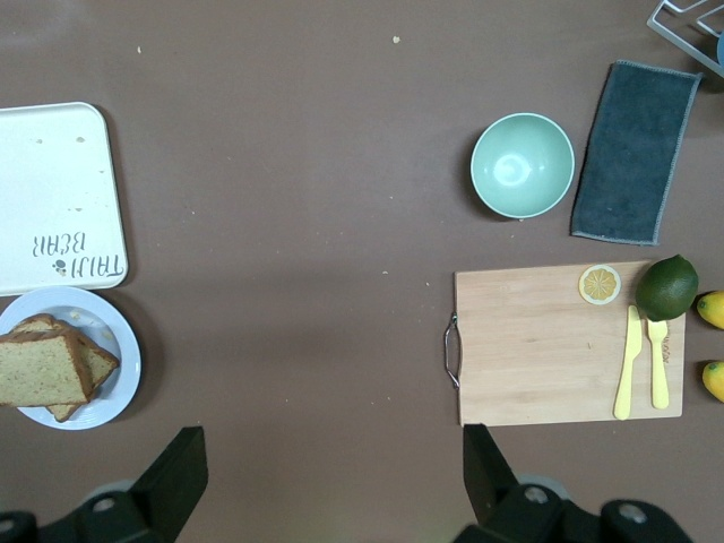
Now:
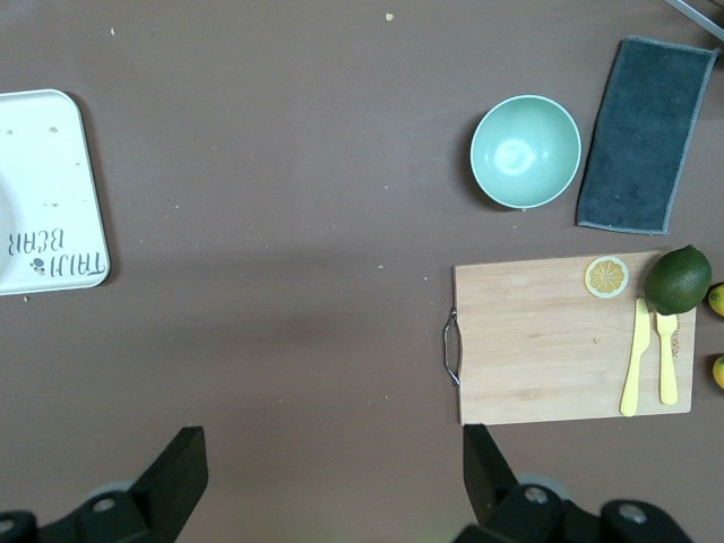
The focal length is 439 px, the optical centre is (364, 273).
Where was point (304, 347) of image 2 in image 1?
[311, 349]
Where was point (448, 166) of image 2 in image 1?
[450, 178]
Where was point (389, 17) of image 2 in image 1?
[396, 40]
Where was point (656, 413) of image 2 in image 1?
[649, 417]
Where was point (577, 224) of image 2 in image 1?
[572, 234]
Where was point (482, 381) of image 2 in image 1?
[481, 384]
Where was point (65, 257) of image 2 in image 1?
[85, 259]
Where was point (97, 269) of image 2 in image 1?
[116, 271]
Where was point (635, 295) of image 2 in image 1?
[627, 302]
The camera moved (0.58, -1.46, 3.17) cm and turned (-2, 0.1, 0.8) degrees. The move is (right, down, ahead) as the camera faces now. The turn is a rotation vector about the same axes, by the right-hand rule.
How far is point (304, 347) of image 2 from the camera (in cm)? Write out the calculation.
Same point in image 1: (311, 349)
Lens distortion: small
Without the rotation = (311, 349) rotated by (2, -0.1, -0.8) degrees = (311, 334)
Parallax in y = 334 - 347 = -13 px
Pixels from centre = 334 - 273 = 61 px
Depth = (focal length · move down - pixels from centre · move ahead) / parallax = (439 · (-1.46) - 61 · 3.17) / (-13) = (-640.94 - 193.37) / (-13) = -834.31 / (-13) = 64.2 cm
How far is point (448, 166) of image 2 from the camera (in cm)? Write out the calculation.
Same point in image 1: (450, 178)
Lens distortion: small
Without the rotation = (450, 178) rotated by (2, -0.1, -0.8) degrees = (448, 161)
Parallax in y = 161 - 166 = -5 px, too small to triangulate
Depth ≈ 58.3 cm
